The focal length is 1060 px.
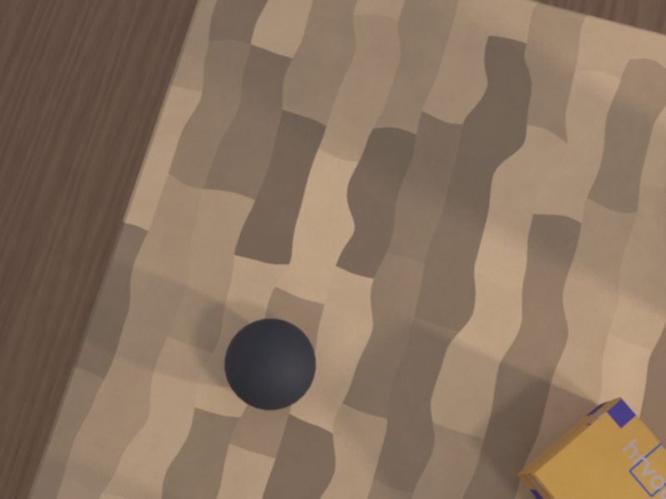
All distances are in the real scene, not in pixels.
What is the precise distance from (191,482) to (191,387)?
0.04 metres

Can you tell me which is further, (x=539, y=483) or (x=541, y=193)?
(x=541, y=193)

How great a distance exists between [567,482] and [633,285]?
0.348 feet

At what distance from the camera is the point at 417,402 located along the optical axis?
476mm

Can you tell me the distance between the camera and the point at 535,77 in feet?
1.68

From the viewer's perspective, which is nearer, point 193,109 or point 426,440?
point 426,440

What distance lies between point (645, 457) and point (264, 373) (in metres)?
0.16

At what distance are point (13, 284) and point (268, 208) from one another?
847mm

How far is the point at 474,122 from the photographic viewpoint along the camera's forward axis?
0.51 metres

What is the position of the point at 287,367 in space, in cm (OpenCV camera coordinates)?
(-1.9, 4.9, 44.2)

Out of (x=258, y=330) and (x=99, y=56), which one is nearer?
(x=258, y=330)

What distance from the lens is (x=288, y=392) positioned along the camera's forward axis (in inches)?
17.53

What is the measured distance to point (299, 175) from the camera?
1.641 ft

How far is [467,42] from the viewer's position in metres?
0.52

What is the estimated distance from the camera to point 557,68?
51.2 cm

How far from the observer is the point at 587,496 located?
0.43 metres

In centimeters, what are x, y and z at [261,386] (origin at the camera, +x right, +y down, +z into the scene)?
(-3.0, 5.7, 44.2)

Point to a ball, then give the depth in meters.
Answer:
(270, 364), 0.440 meters
